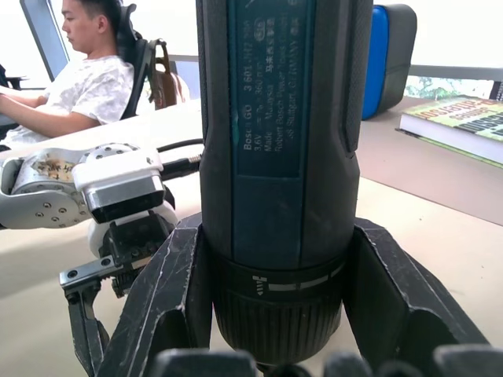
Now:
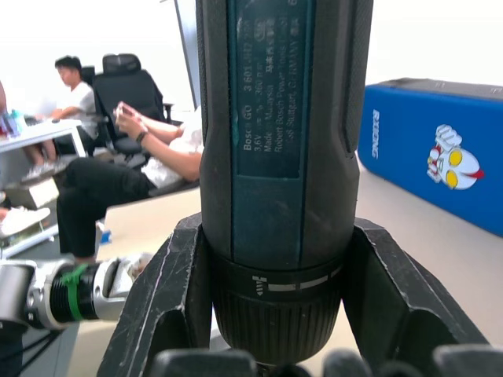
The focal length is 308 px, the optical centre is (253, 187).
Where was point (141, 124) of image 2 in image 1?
out of view
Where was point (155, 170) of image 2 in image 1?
[19, 140]
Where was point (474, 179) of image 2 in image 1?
hidden
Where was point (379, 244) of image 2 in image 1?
on the gripper
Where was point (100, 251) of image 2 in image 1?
out of view
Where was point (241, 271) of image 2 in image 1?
on the gripper
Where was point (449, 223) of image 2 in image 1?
hidden
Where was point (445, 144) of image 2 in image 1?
hidden
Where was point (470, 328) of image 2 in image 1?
on the gripper
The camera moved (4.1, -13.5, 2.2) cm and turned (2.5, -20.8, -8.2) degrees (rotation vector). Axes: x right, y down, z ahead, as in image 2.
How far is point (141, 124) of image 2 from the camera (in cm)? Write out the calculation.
In image 1: out of view, so can't triangulate
Depth: about 123.4 cm
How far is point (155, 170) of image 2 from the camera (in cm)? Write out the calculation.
In image 1: (19, 140)
Lens distortion: too large to triangulate
Depth: about 133.3 cm
